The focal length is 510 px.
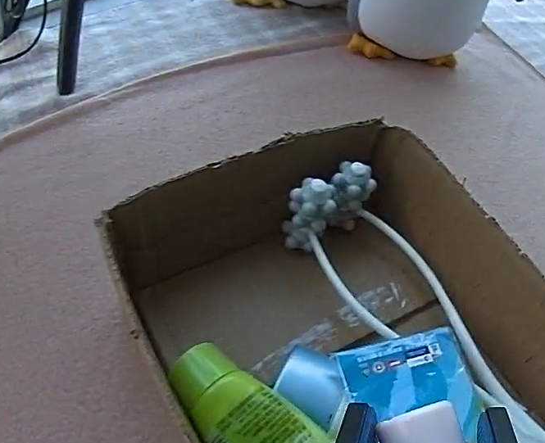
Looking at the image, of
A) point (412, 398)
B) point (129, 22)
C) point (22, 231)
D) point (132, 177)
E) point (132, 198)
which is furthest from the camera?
point (129, 22)

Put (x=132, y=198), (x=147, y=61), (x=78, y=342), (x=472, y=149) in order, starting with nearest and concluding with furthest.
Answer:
(x=132, y=198)
(x=78, y=342)
(x=472, y=149)
(x=147, y=61)

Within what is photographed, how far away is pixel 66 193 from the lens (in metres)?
0.309

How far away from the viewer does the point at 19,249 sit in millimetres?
281

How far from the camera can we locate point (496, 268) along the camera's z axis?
238mm

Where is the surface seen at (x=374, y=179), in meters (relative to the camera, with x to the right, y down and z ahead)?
(0.059, -0.025, 0.293)

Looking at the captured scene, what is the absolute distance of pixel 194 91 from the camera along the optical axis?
378 millimetres

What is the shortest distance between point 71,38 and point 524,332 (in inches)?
14.87

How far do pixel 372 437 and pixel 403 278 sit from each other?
18.1cm

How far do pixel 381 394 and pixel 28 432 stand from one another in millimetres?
176

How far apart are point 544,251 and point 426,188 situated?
11.6 centimetres

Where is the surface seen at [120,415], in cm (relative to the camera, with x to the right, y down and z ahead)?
(-7.9, 8.9, 22.6)

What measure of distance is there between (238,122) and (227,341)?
0.557 ft

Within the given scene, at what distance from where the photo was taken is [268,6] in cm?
47.7

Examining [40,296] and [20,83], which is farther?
[20,83]

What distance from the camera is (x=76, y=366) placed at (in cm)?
24.0

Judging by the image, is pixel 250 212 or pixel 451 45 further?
pixel 451 45

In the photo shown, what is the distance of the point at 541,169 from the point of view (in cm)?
36.4

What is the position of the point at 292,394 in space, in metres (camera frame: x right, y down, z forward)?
(0.006, 0.072, 0.204)

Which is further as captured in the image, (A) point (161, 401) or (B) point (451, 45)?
(B) point (451, 45)

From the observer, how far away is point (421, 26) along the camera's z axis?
394mm

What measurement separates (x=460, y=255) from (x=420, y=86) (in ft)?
0.688

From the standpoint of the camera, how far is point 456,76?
1.423ft
